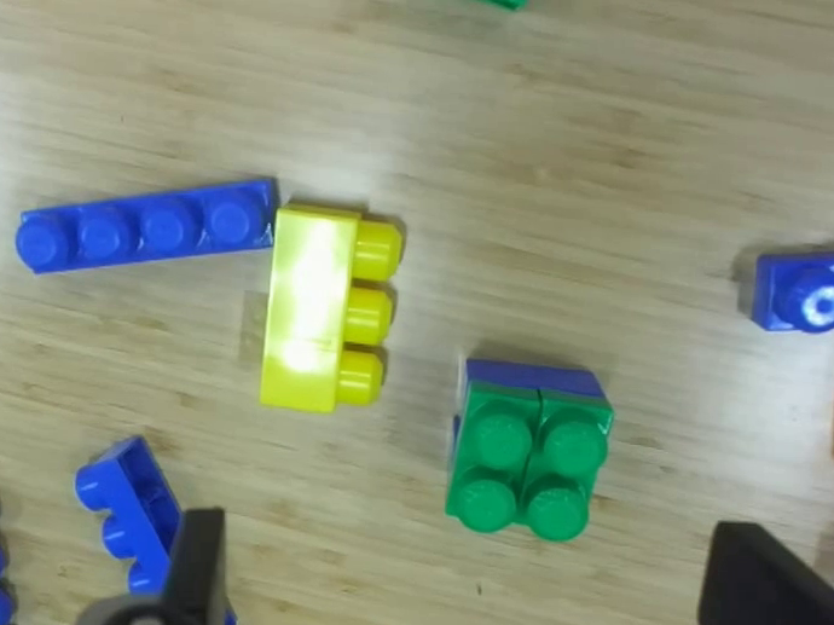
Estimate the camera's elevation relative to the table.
44.7 centimetres

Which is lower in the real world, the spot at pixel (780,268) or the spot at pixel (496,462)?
the spot at pixel (780,268)

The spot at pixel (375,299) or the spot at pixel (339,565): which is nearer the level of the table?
the spot at pixel (339,565)

